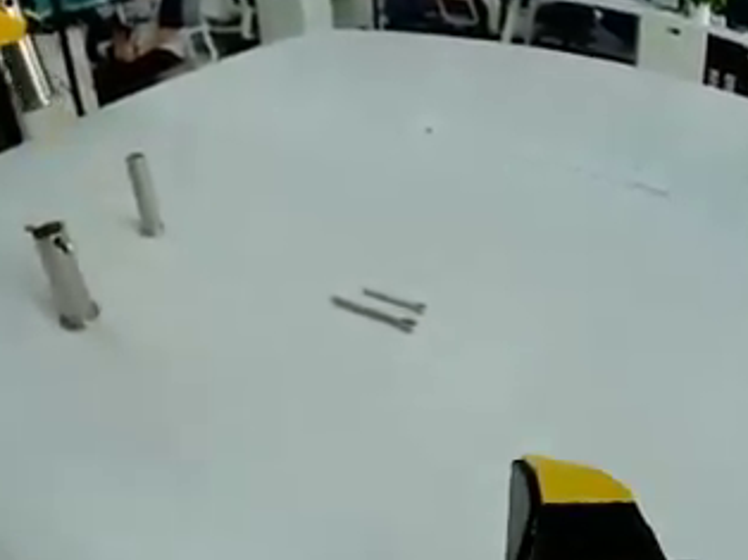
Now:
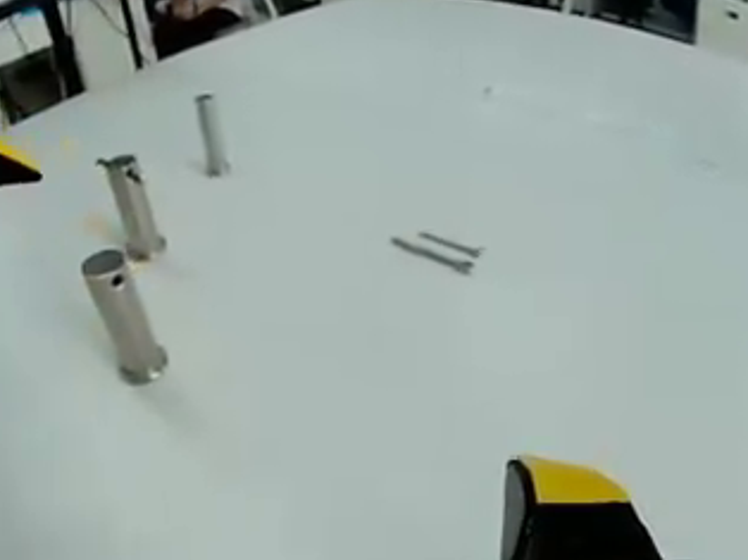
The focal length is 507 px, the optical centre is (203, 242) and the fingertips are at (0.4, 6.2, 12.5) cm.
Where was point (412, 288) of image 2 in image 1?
[355, 348]
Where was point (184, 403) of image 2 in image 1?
[135, 462]
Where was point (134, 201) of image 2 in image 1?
[64, 271]
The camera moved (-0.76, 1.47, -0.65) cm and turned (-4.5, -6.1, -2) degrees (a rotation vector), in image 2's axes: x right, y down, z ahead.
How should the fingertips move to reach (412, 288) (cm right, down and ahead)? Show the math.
Same point in image 1: (355, 348)
Lens distortion: too large to triangulate
Depth ≈ 25.0 cm
Right of the camera ≈ 11.0 cm
Down from the camera ≈ 2.4 cm
From the fingertips = (right, down, depth) − fingertips = (11.0, 2.4, 25.0) − (0.4, 6.2, 12.5) = (10.6, -3.8, 12.5) cm
Is that point where the fingertips would close? no
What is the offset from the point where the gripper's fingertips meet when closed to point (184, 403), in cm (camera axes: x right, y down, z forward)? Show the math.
Same point in image 1: (135, 462)
Lens distortion: too large to triangulate
Depth ≈ 22.0 cm
Right of the camera ≈ -0.9 cm
Down from the camera ≈ 7.3 cm
From the fingertips = (right, down, depth) − fingertips = (-0.9, 7.3, 22.0) − (0.4, 6.2, 12.5) = (-1.3, 1.1, 9.5) cm
Is that point where the fingertips would close? no
